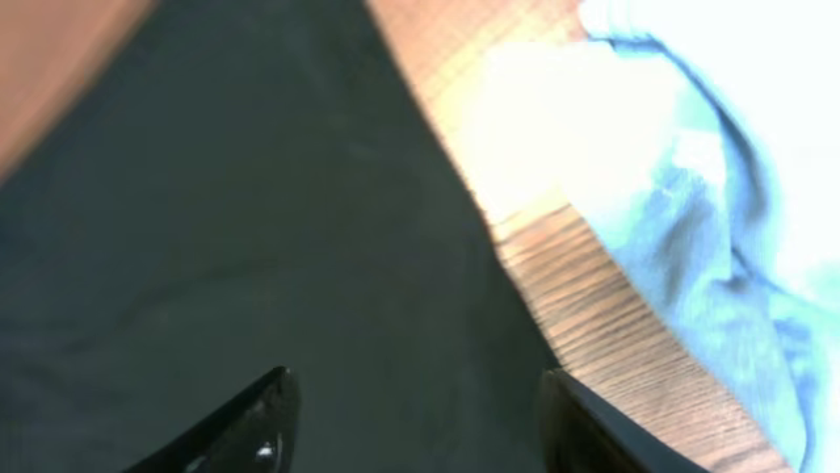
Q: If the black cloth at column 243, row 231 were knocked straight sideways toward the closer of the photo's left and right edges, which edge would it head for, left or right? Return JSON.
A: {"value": "left"}
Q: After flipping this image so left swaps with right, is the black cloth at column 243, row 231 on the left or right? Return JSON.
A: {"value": "right"}
